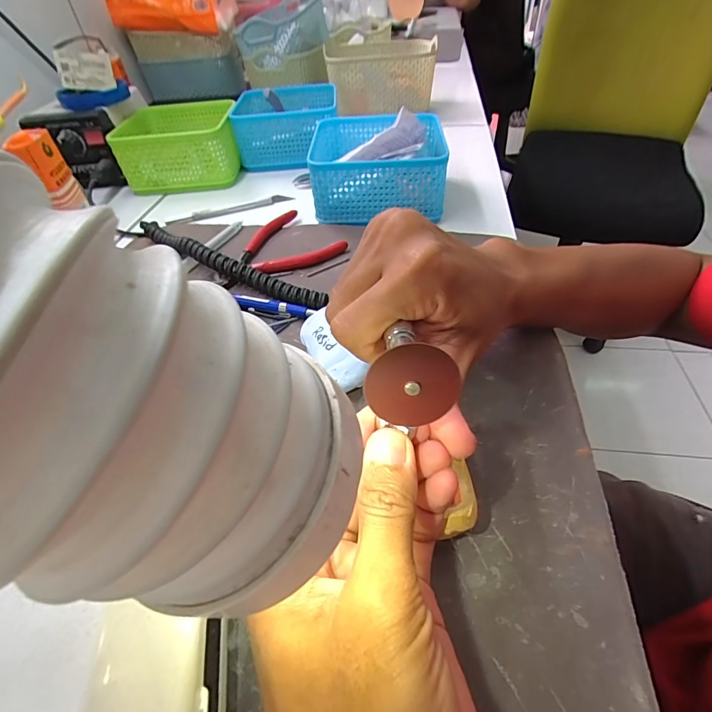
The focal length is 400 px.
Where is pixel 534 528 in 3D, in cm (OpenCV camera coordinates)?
(8.4, 8.1, 18.5)

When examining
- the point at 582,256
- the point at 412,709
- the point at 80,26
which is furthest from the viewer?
the point at 80,26

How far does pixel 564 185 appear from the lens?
117.1 cm

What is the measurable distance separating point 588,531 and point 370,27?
960 mm

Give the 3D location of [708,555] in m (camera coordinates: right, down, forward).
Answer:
(0.326, 0.184, 0.360)

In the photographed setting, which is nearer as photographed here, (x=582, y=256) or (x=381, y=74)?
(x=582, y=256)

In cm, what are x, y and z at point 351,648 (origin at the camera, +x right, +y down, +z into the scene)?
(-0.1, 7.6, 10.2)

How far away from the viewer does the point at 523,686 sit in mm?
146

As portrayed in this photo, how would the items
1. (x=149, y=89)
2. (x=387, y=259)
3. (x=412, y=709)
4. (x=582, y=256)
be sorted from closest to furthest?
1. (x=412, y=709)
2. (x=387, y=259)
3. (x=582, y=256)
4. (x=149, y=89)

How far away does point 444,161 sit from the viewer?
1.150 ft

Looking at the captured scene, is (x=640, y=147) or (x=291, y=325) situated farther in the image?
(x=640, y=147)

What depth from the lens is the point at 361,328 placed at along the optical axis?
0.17 meters

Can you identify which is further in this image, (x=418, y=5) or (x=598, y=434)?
(x=418, y=5)

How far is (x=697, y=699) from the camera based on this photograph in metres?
0.30

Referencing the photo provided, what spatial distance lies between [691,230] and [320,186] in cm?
102.4

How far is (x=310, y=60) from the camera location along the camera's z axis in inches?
23.68

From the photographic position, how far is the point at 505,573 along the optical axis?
173 millimetres

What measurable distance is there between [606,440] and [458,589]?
42.81 inches

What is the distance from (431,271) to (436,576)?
0.13m

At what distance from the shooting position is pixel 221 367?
0.198ft

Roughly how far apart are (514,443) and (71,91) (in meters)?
0.58

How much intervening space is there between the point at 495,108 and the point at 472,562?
202.9cm

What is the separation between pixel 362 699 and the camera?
0.308 ft
